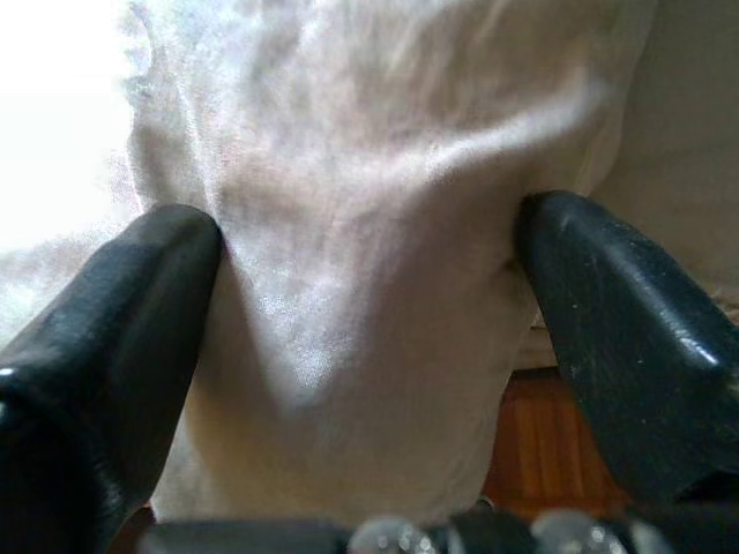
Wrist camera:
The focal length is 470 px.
[request] Distance from camera: which is greater, pixel 56,133 or pixel 627,297?
[reply] pixel 56,133
[request] whether pixel 490,379 is farther from the viewer than pixel 394,25
[reply] Yep
[request] Estimate depth: pixel 90,70. (Unit: inches)
[reply] 3.9
[request] Tell me if pixel 561,219 is nearer to the camera than 6.4 inches.
[reply] Yep
